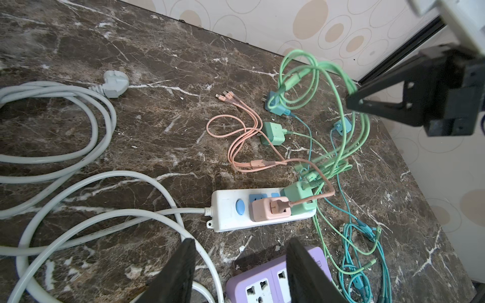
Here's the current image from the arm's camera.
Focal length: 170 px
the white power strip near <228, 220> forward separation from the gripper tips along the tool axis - 4 in
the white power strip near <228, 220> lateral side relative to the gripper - left
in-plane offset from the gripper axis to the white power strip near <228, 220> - left 1 in / down 4 in
